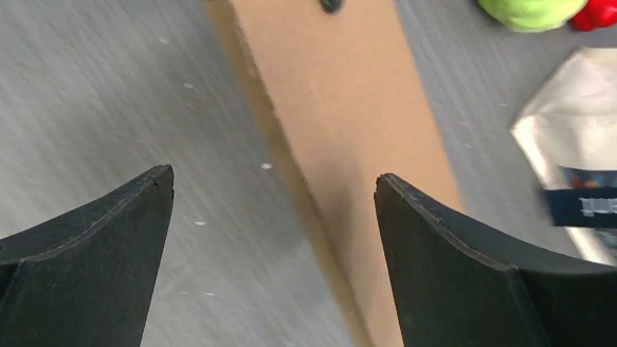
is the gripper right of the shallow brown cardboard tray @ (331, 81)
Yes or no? No.
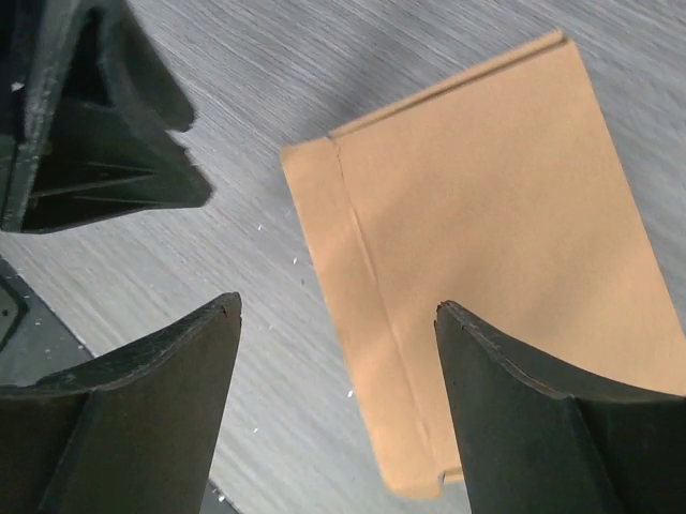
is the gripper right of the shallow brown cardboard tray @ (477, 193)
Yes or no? No.
